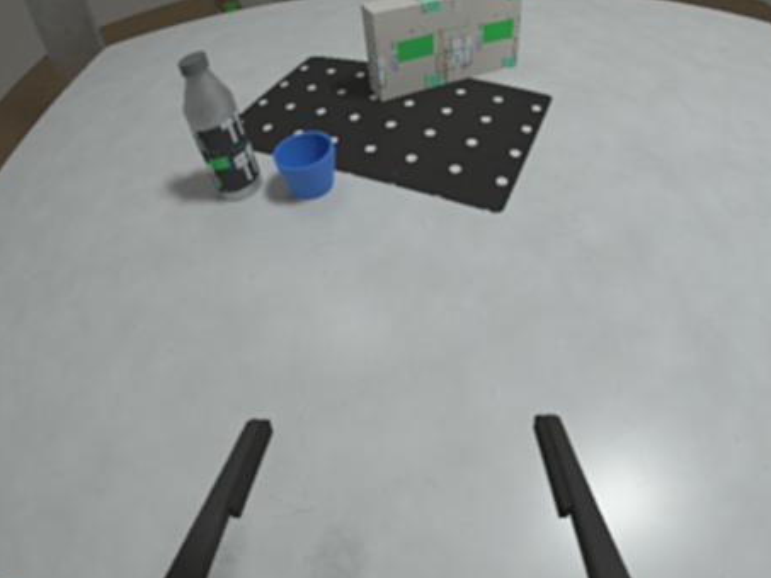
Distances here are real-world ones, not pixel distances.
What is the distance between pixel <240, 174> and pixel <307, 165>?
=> 0.078 metres
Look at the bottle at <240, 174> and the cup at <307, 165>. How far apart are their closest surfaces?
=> 0.032 metres
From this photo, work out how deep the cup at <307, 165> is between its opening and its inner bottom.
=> 0.047 metres
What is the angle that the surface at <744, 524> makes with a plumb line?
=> 90°
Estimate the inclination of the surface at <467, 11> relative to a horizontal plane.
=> 90°
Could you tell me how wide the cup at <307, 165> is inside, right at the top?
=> 0.060 metres
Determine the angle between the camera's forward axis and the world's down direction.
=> 35°
